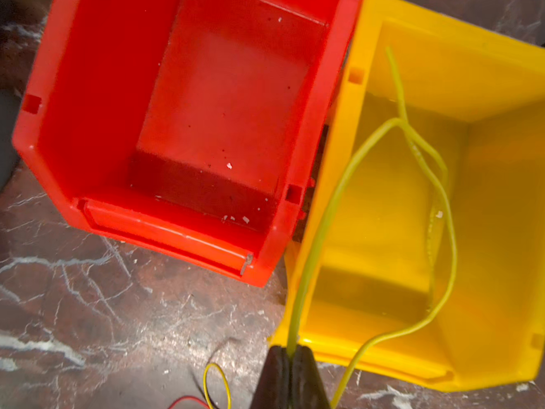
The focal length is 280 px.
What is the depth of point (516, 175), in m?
0.153
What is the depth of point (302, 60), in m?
0.195
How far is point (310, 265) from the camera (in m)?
0.091
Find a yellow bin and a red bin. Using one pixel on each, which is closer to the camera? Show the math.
Yellow bin: at (505, 101), depth ≈ 16.1 cm
Red bin: at (190, 58), depth ≈ 19.1 cm
Comparison: 16.1 < 19.1
Closer to the camera: yellow bin
